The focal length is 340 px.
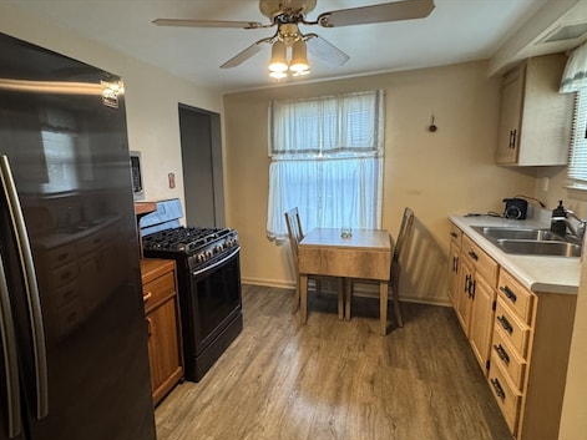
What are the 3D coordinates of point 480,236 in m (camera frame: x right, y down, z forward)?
(1.24, 0.11, 2.46)

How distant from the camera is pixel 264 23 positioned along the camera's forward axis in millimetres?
2138

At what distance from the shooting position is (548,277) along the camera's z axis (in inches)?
62.6

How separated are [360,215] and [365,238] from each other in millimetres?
521

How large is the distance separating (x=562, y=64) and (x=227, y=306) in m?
3.03

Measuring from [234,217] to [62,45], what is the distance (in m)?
2.56

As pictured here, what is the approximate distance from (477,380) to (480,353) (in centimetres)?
31

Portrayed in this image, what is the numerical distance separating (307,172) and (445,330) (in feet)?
6.59

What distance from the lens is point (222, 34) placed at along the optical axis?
89.2 inches

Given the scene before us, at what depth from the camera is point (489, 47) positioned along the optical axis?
2.93 metres

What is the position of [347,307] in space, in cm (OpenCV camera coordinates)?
(48, 81, 325)

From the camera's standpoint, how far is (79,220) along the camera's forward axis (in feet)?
3.60

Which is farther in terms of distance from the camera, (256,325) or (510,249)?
(256,325)

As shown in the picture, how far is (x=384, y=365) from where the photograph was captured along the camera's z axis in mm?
2557

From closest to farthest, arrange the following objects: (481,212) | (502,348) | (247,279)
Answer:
(502,348), (481,212), (247,279)

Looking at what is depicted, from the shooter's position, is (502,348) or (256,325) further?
(256,325)

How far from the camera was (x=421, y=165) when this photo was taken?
354 cm

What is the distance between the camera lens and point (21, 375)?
34.5 inches

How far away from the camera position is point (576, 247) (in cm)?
222

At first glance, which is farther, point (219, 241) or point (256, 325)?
point (256, 325)

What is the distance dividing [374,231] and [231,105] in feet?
7.05

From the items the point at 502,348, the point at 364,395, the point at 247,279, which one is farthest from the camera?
the point at 247,279

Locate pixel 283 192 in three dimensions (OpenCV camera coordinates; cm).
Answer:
(-13, -31, 392)
